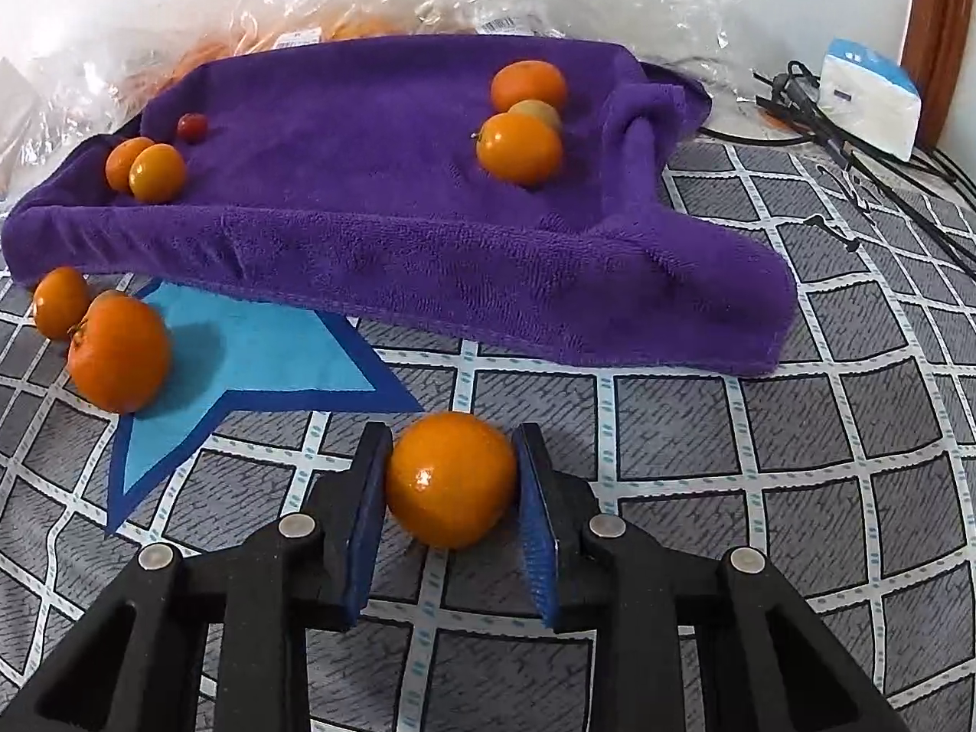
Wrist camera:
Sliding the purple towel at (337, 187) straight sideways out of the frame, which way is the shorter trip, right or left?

Left

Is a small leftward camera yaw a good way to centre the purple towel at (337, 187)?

Yes

